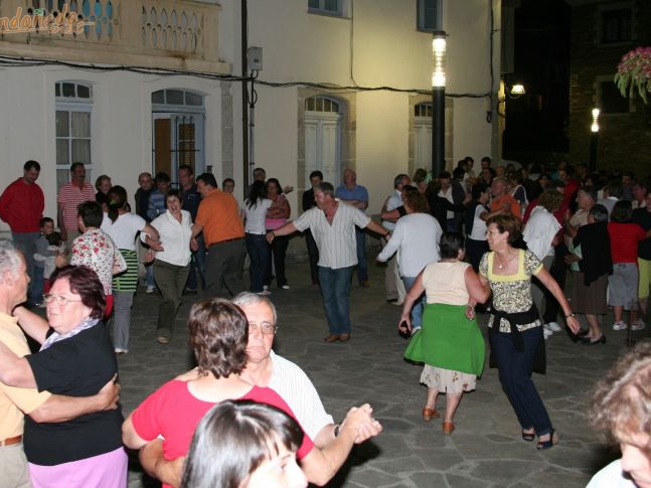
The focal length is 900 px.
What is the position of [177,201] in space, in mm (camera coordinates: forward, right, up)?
(10126, -1672, 478)

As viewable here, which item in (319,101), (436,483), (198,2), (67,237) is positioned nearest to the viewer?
(436,483)

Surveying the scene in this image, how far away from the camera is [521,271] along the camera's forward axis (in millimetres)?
6917

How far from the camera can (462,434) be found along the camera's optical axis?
7.45 metres

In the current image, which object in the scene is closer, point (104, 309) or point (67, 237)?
point (104, 309)

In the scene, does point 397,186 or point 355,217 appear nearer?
point 355,217

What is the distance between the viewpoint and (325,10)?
1861 centimetres

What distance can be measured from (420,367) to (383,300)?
4.03 metres

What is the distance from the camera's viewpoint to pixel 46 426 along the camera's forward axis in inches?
161

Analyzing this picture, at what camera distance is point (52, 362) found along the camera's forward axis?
13.1ft

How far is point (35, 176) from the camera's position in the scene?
12932 mm

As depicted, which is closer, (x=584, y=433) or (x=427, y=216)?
(x=584, y=433)

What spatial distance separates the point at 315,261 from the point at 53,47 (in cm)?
528

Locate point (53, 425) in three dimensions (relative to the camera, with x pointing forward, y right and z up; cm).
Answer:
(409, -124, -83)

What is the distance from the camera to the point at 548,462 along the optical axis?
22.3 feet

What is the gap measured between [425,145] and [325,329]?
36.3 ft

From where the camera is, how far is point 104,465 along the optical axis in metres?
4.18

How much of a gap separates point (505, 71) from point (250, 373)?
22.7m

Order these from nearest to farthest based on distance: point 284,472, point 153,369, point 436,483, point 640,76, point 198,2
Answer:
point 284,472, point 640,76, point 436,483, point 153,369, point 198,2

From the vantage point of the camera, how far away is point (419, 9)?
20.8 meters

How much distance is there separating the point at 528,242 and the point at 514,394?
3.22 m

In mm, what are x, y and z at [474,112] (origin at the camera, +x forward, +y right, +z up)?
(22529, 3746, 3316)

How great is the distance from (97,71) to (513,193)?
6945 millimetres
